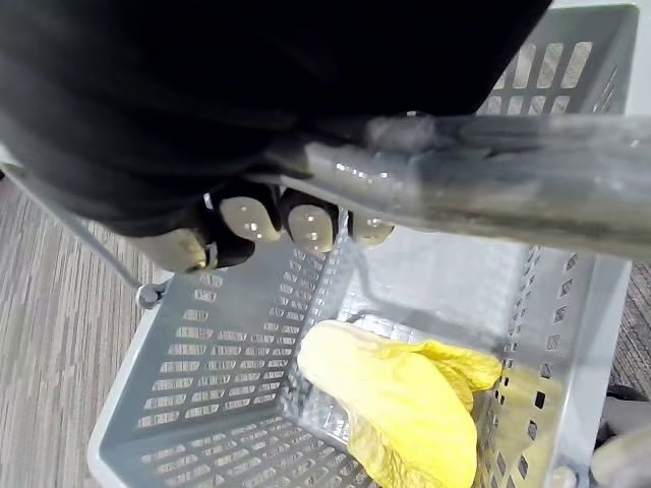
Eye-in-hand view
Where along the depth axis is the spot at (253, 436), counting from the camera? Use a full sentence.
The camera sees the spot at (253, 436) at a depth of 31.0 cm.
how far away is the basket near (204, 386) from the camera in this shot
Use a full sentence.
The camera depth at the basket near (204, 386) is 28.2 cm.
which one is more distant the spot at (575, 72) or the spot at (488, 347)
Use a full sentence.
For the spot at (575, 72) versus the spot at (488, 347), the deeper object is the spot at (488, 347).
